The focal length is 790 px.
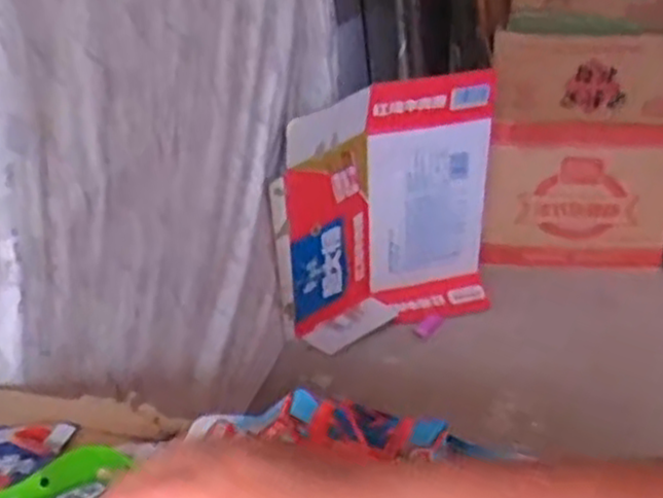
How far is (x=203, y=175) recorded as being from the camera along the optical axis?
3.982ft

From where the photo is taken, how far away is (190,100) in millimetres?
1149

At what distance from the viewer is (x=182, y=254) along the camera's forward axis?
1164 millimetres

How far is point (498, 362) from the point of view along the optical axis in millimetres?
1740

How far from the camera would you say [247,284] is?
144.1cm

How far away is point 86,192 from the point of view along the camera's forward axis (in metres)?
0.902

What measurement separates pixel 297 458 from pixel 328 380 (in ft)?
3.936

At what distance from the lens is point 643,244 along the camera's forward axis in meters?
1.860

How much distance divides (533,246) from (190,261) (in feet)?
3.485

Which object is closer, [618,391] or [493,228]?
[618,391]

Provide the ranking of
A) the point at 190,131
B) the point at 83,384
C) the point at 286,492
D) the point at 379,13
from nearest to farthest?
the point at 286,492 → the point at 83,384 → the point at 190,131 → the point at 379,13

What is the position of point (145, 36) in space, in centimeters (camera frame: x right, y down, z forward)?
(-23.5, -26.8, 102.2)

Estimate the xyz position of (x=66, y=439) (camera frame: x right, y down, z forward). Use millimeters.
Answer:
(-226, 163, 669)

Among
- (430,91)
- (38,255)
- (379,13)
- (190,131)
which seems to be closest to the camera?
(38,255)

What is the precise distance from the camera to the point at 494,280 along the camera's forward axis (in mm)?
1862

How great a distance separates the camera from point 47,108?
0.827 m

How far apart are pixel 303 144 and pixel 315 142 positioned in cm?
2.3

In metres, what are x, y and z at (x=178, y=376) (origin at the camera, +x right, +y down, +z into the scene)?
(-0.229, 0.191, 1.175)

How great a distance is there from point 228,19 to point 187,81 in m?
0.172

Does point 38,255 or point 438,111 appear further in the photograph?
point 438,111

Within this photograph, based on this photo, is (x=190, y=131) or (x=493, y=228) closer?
(x=190, y=131)

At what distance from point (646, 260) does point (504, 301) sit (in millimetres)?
362

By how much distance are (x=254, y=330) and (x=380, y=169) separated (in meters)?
0.428
